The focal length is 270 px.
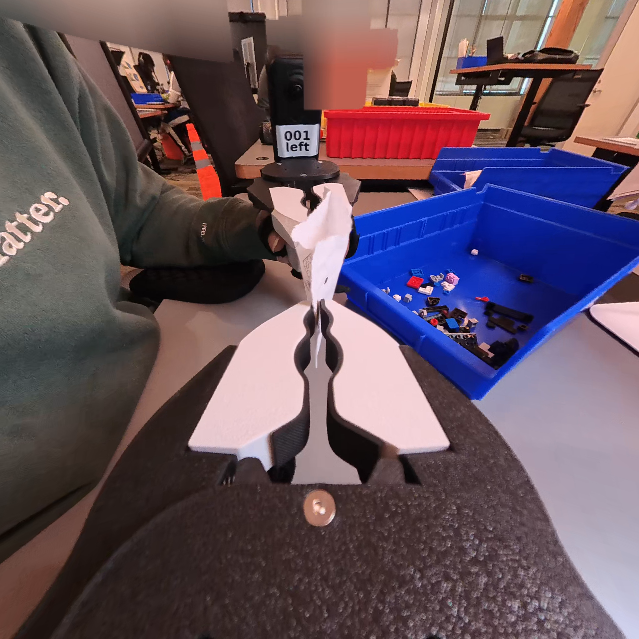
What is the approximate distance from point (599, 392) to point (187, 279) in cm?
46.7

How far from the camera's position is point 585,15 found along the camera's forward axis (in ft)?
12.54

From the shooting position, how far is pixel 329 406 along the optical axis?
0.242 ft

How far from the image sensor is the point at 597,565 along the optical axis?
0.16 meters

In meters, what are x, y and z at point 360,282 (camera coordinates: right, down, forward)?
(0.045, -0.041, 0.296)

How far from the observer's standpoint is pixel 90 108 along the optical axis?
254 millimetres

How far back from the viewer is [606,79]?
11.503ft

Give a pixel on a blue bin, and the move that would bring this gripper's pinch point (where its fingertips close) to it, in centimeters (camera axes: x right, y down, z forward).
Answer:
(518, 224), offset (29.2, -13.0, 24.8)

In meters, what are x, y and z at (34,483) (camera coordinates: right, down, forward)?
(-0.171, 0.098, 0.160)

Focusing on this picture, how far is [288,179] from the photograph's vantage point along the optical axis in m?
0.23

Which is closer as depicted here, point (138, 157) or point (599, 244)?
point (599, 244)

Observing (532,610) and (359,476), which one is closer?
(532,610)

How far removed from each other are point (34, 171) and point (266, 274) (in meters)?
0.25

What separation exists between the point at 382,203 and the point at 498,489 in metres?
0.68

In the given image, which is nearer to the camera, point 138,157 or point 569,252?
point 569,252

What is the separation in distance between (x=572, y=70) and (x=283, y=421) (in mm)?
3774

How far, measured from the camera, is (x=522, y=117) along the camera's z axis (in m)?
2.53

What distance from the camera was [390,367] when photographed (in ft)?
0.28
